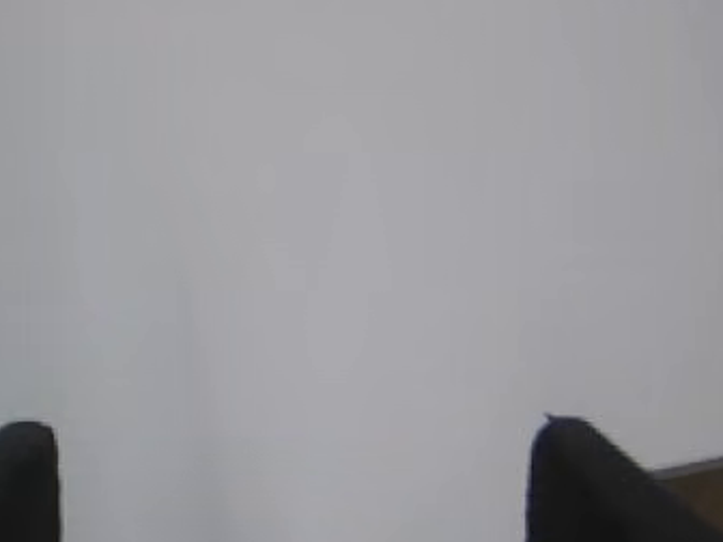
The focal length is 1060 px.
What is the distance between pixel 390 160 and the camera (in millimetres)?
397

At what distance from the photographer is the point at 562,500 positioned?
10.9 cm

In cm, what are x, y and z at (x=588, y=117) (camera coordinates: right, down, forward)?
(8.6, -5.9, 41.2)

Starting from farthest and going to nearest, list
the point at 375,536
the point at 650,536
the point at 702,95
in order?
the point at 702,95, the point at 375,536, the point at 650,536

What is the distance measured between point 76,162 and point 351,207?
0.342 ft

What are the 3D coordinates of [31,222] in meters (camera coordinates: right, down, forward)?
(-0.119, -0.017, 0.375)

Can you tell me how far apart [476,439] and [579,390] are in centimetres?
4.0

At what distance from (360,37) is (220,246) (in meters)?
0.108

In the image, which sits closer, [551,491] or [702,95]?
[551,491]

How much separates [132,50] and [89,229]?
0.081 meters

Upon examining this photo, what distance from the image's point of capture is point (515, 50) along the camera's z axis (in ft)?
1.391

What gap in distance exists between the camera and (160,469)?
34.0 cm

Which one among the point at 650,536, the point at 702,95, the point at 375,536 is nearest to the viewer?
the point at 650,536

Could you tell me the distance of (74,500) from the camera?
0.333 m

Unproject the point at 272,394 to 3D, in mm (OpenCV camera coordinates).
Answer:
(-30, 41, 354)

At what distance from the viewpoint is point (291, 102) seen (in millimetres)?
406

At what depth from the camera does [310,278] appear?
374 millimetres

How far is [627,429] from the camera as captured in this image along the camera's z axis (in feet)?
1.173

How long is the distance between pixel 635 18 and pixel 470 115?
0.085 meters

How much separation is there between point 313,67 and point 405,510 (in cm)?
17.5

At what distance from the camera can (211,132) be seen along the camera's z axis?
397 millimetres

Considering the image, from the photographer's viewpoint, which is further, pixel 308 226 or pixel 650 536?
pixel 308 226
